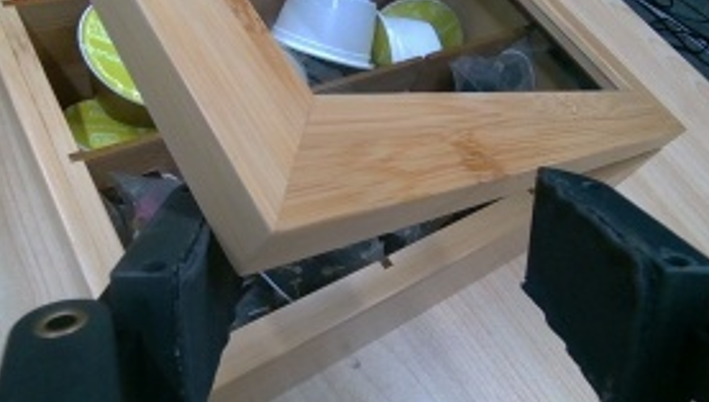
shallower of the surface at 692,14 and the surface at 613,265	the surface at 613,265
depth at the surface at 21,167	23 cm
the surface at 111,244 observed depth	15 cm
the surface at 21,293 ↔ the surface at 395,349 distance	15 cm
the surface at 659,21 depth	174 cm
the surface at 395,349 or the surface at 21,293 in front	the surface at 21,293
